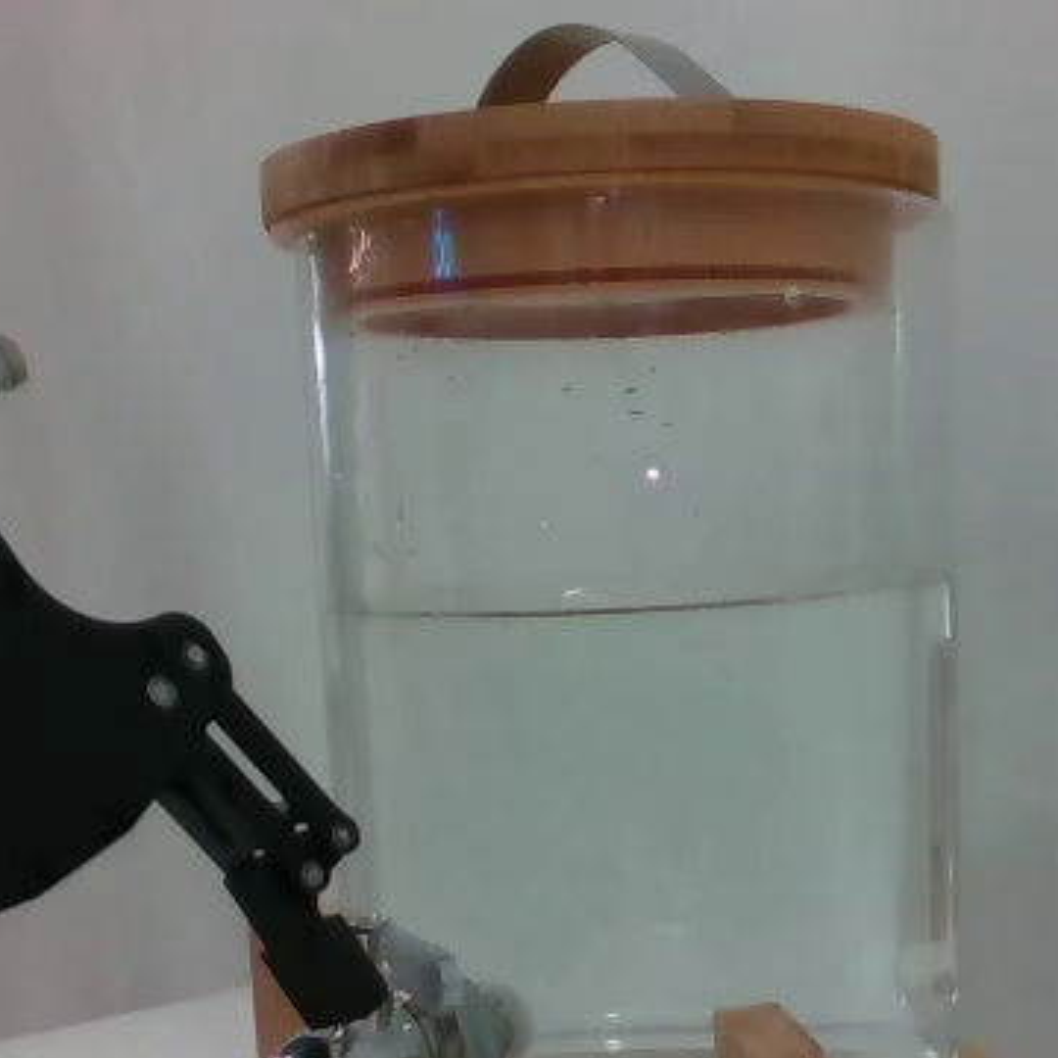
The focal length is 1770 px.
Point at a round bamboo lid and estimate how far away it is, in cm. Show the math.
Pixel: (697, 213)
Edge pixels: (263, 180), (936, 180)
Size in the image = 936 - 263 = 673 px
Actual size ≈ 14.4 cm
Distance from the camera = focal length · actual size / size in the image = 1770 · 14.4 / 673 = 37.9 cm
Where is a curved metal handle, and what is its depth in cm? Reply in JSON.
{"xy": [553, 51], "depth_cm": 41.3}
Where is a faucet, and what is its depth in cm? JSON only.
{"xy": [427, 1050], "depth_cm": 38.8}
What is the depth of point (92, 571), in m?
1.06
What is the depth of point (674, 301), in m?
0.36
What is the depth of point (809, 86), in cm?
58.0
